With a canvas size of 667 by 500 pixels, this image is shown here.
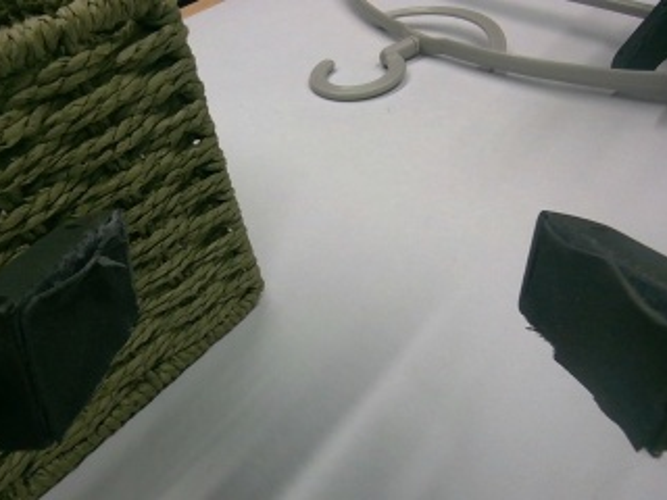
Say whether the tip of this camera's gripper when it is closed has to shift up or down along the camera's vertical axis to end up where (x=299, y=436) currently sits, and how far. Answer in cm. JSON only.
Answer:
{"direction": "down", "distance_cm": 5.7}

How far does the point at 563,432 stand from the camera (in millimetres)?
140

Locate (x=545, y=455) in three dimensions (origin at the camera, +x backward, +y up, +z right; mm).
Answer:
(-135, -59, 61)

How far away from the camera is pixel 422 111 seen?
27.8cm

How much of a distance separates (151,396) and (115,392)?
1.5 cm

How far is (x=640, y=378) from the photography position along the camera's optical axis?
7.1 centimetres

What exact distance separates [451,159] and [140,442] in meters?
0.193

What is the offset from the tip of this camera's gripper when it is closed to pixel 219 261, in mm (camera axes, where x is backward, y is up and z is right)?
(-43, -2, -40)

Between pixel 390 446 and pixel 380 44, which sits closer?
pixel 390 446

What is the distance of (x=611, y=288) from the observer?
7.5 centimetres

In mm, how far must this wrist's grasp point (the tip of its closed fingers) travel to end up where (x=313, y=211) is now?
110

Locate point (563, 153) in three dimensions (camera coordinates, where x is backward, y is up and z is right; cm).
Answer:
(-23.7, 4.9, 11.5)

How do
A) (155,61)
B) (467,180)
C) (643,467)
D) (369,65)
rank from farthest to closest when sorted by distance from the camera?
(369,65)
(467,180)
(643,467)
(155,61)

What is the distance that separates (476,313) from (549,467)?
55 millimetres

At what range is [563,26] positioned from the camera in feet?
1.147

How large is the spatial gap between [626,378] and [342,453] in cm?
8.8

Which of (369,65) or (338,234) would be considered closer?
(338,234)

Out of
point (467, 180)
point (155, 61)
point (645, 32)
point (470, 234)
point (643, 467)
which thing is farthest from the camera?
point (645, 32)

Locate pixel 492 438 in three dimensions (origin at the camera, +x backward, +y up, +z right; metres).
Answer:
(-0.139, -0.057, 0.047)

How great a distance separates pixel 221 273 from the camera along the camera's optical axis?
0.519 feet

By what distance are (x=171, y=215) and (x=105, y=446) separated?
0.081m

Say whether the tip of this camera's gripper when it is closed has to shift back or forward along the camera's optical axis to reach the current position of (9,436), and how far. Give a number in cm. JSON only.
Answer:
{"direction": "back", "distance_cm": 4.9}

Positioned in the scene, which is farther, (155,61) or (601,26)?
(601,26)

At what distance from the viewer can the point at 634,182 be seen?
0.714 ft

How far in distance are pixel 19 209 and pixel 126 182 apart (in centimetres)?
2.6

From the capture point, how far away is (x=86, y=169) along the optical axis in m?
0.106

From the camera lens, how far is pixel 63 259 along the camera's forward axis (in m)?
0.070
